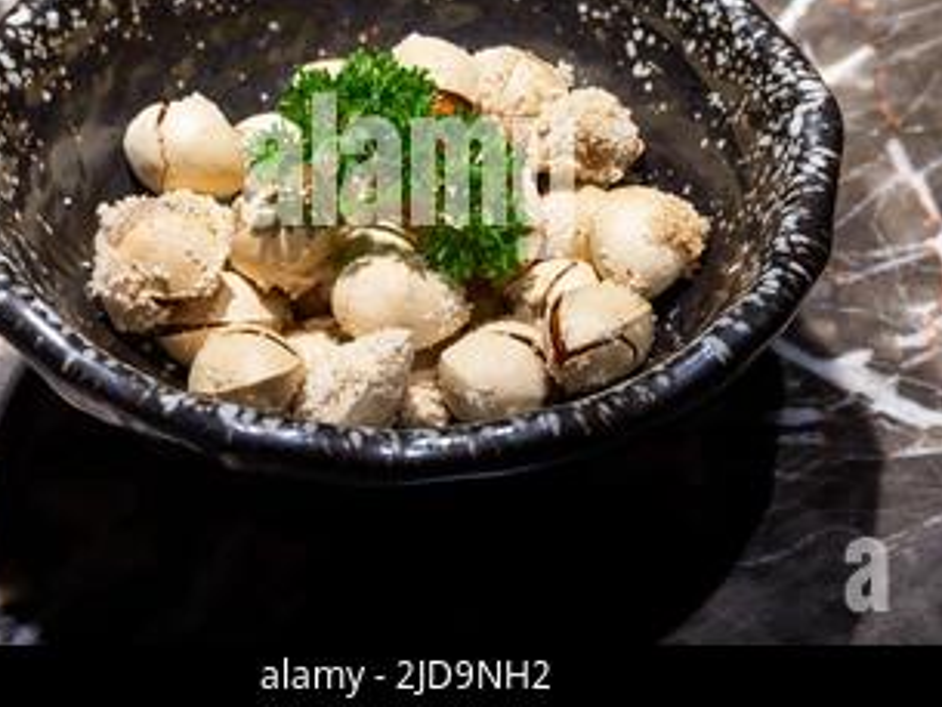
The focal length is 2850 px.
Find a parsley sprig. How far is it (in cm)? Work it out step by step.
Location: (455, 168)
Edge pixels: (294, 78), (520, 239)
Size in the image = √((520 - 294)² + (239 - 78)²) = 277 px
Real size ≈ 4.1 cm
Depth = focal length · real size / size in the image = 2850 · 4.1 / 277 = 42.2 cm
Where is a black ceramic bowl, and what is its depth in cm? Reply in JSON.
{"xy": [332, 1], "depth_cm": 47.9}
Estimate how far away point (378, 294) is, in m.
0.418
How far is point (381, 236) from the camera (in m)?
0.426
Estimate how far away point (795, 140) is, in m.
0.428
